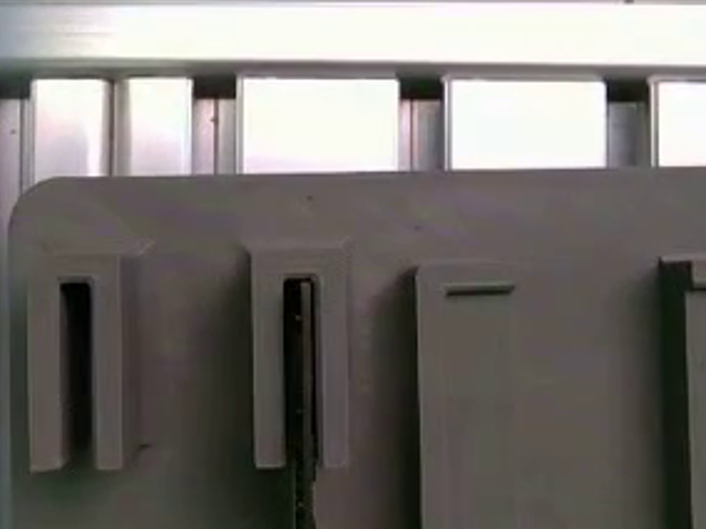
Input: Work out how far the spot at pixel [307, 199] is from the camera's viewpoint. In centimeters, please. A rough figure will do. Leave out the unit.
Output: 18
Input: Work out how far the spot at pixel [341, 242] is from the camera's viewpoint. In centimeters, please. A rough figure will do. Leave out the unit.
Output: 18
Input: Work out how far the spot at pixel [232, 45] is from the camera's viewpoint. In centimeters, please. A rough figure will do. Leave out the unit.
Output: 19
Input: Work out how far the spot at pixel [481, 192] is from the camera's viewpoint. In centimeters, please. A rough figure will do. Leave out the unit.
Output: 18
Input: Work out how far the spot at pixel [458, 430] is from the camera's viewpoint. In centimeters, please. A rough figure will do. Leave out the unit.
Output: 17
